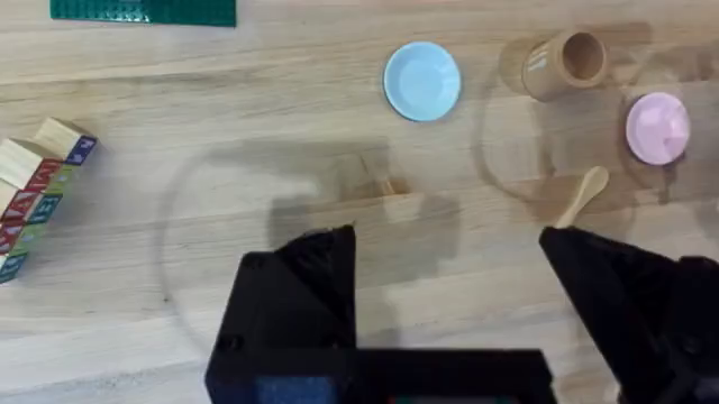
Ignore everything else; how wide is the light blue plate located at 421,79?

about 7.8cm

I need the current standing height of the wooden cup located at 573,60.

about 5.9cm

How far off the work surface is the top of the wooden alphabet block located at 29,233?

about 2.2cm

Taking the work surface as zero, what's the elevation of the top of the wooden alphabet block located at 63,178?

about 2.3cm

